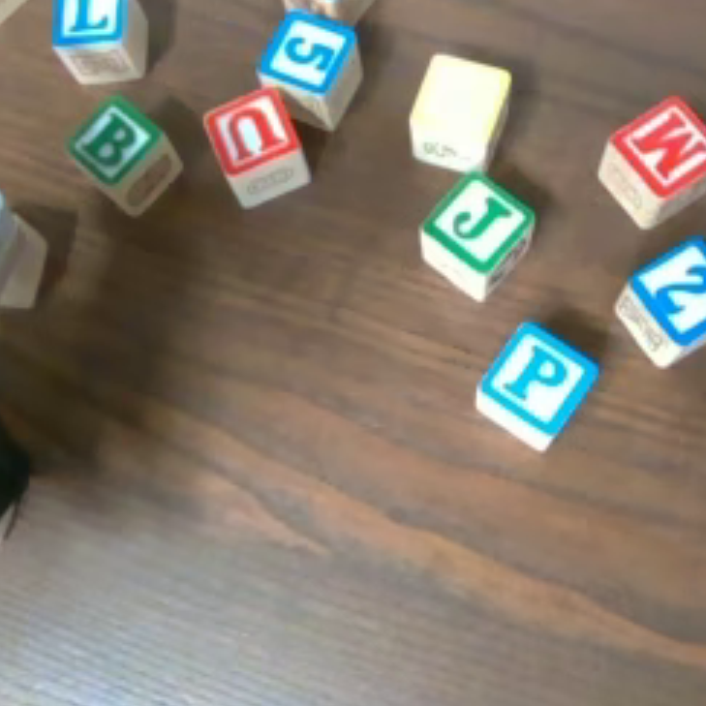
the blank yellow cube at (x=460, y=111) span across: 3.2 cm
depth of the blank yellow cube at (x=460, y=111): 34.5 cm
